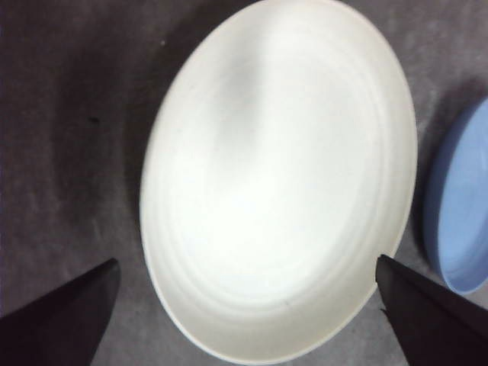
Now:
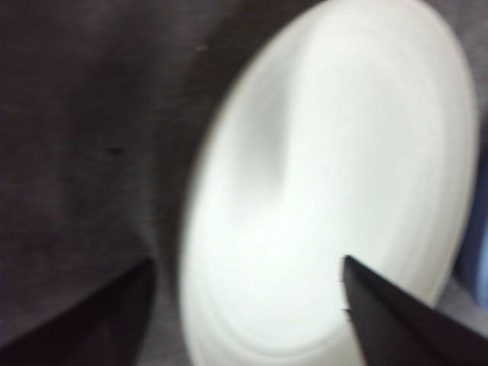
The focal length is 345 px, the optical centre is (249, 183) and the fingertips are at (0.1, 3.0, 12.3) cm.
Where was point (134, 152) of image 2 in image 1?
[109, 122]
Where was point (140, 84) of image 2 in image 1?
[114, 70]
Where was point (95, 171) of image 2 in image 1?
[78, 135]
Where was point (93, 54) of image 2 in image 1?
[76, 46]
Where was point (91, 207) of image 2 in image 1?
[75, 163]
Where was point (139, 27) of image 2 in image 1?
[113, 27]
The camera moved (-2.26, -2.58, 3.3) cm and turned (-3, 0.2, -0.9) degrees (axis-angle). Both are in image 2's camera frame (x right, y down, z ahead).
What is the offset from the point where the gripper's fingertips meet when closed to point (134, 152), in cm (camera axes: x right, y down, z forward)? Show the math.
Same point in image 1: (109, 122)
Lens distortion: small
Without the rotation = (109, 122) rotated by (3, -0.2, 0.9) degrees = (107, 101)
Shift in y = 101 - 152 = -51 px
Pixels from centre = 101 - 183 = -82 px
Depth = (focal length * move down - pixels from centre * move ahead) / shift = (345 * (-2.58) - (-82) * 3.3) / (-51) = (-890.1 - (-270.6)) / (-51) = -619.5 / (-51) = 12.1 cm
Right of the camera = (x - centre x) * depth / focal length = (134 - 249) * 12.1 / 345 = -4.0 cm
Down from the camera = (y - centre y) * depth / focal length = (152 - 183) * 12.1 / 345 = -1.1 cm
From the fingertips = (right, down, depth) - fingertips = (-4.0, -1.1, 12.1) - (0.1, 3.0, 12.3) = (-4.1, -4.1, -0.2) cm
Between the fingers? no
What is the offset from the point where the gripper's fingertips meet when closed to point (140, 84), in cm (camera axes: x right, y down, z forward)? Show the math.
Same point in image 1: (114, 70)
Lens distortion: small
Without the rotation = (114, 70) rotated by (3, -0.2, 0.9) degrees = (112, 47)
Shift in y = 47 - 84 = -37 px
Pixels from centre = 47 - 183 = -136 px
Depth = (focal length * move down - pixels from centre * move ahead) / shift = (345 * (-2.58) - (-136) * 3.3) / (-37) = (-890.1 - (-448.8)) / (-37) = -441.3 / (-37) = 11.9 cm
Right of the camera = (x - centre x) * depth / focal length = (140 - 249) * 11.9 / 345 = -3.8 cm
Down from the camera = (y - centre y) * depth / focal length = (84 - 183) * 11.9 / 345 = -3.4 cm
From the fingertips = (right, down, depth) - fingertips = (-3.8, -3.4, 11.9) - (0.1, 3.0, 12.3) = (-3.9, -6.4, -0.4) cm
Between the fingers? no
